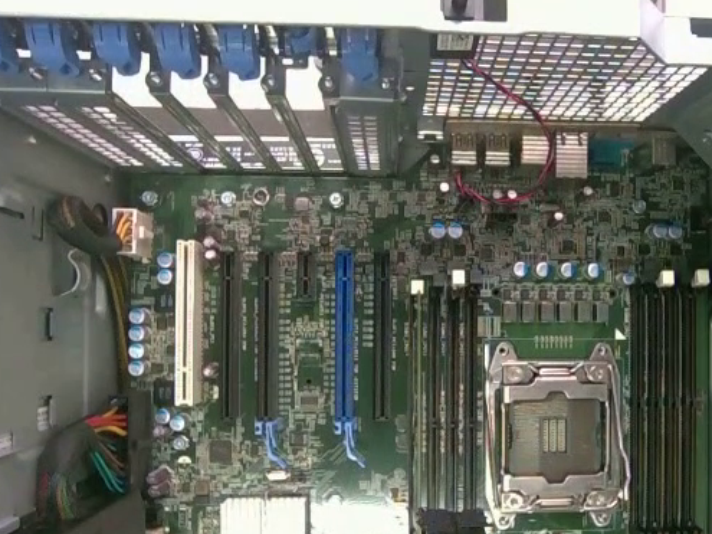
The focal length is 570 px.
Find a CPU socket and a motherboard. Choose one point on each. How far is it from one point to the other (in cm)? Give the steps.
CPU socket: pixel (557, 458), depth: about 31.7 cm
Motherboard: pixel (367, 353), depth: about 31.4 cm
Difference across the image: about 12.1 cm
Depth difference = 31.7 - 31.4 = 0.3 cm
Total distance = sqrt(difference across the image^2 + depth difference^2) = sqrt(12.1^2 + 0.3^2) = 12.1 cm
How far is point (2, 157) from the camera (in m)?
0.217
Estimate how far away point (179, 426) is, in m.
0.300
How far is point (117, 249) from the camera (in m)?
0.266
